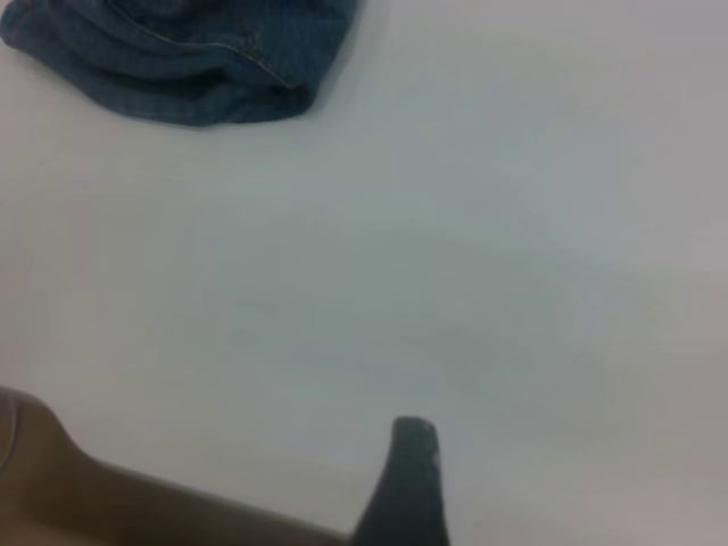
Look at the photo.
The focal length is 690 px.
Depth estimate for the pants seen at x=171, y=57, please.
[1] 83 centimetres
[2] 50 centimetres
[2]
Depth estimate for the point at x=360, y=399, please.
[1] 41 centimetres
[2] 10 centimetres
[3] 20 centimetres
[1]
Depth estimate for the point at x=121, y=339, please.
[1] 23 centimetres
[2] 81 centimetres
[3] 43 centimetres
[3]
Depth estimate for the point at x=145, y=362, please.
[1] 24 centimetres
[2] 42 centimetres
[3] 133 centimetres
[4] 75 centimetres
[2]
